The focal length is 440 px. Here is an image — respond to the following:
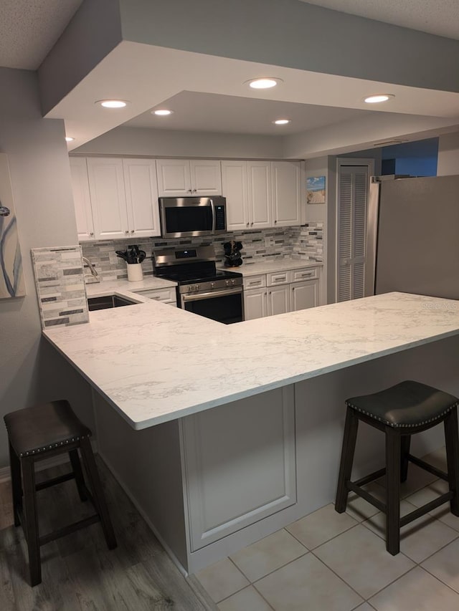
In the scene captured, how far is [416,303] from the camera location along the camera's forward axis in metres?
2.63

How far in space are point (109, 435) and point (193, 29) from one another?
6.88ft

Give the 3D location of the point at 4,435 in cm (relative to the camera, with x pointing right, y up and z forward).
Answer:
(-129, -75, 253)

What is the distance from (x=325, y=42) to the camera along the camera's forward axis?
69.1 inches

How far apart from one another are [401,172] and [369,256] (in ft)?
23.9

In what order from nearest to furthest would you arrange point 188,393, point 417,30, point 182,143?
point 188,393, point 417,30, point 182,143

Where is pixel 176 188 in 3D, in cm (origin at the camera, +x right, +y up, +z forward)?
(-54, 117, 441)

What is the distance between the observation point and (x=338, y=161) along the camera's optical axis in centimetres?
496

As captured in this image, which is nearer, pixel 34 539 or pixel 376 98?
pixel 34 539

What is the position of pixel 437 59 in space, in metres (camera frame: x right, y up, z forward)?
(1.02, 1.20, 2.14)

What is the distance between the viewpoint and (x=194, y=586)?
1.74m

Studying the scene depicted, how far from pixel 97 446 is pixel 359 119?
3.50 meters

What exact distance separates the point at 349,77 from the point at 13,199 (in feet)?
5.66

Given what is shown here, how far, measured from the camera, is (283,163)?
5.08m

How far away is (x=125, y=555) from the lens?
1.92 meters

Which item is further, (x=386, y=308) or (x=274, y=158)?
(x=274, y=158)

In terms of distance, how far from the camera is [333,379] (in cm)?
213

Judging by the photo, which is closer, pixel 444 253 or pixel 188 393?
pixel 188 393

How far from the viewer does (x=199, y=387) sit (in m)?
1.51

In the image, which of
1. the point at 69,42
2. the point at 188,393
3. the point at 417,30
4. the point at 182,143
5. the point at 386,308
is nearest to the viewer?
the point at 188,393

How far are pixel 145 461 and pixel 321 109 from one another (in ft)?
9.77

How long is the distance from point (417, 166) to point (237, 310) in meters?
6.97

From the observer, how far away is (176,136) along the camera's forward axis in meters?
4.27
